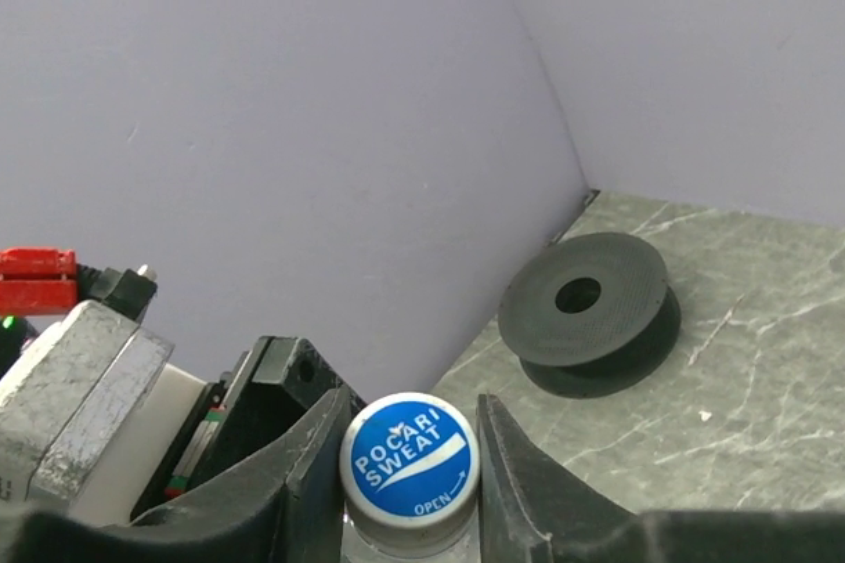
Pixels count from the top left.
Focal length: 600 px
- the black round disc located at (588, 317) width: 18 cm
- the bottle located at (408, 462) distance from the black round disc located at (588, 317): 56 cm
- farther target (the bottle located at (408, 462), the black round disc located at (588, 317)): the black round disc
